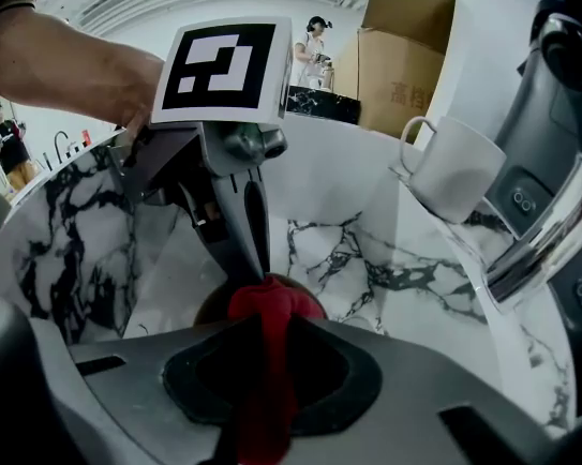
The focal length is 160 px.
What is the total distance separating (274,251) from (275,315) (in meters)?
0.141

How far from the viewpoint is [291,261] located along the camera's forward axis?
232 mm

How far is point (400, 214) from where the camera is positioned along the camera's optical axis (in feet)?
0.615

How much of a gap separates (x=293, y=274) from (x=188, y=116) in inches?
8.00

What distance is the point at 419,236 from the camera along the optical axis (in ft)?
0.506

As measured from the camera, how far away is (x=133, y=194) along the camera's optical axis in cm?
9.9

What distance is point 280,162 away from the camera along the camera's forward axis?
0.217 m

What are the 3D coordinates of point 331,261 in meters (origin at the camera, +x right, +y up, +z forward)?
(0.063, -0.045, 0.245)

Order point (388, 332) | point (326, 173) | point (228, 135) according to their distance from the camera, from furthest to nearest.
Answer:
point (326, 173), point (388, 332), point (228, 135)

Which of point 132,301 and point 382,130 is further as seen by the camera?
point 382,130

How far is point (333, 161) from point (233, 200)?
0.571 feet

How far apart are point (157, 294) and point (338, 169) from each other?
0.968 feet

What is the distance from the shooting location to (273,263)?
226 millimetres

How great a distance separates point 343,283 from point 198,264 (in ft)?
0.668

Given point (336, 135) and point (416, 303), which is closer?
point (416, 303)

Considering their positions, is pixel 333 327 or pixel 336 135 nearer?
pixel 333 327

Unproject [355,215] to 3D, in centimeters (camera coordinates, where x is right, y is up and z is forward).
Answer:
(11.8, 3.1, 29.0)

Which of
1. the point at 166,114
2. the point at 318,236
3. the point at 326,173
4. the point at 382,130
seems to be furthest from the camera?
the point at 382,130

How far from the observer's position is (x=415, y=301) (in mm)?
145

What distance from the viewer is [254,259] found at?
12.1 cm

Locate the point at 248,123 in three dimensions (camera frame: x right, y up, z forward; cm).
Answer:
(-2.6, 7.0, 9.0)

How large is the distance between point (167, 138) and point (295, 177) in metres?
0.188

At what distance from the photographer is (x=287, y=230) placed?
273 millimetres
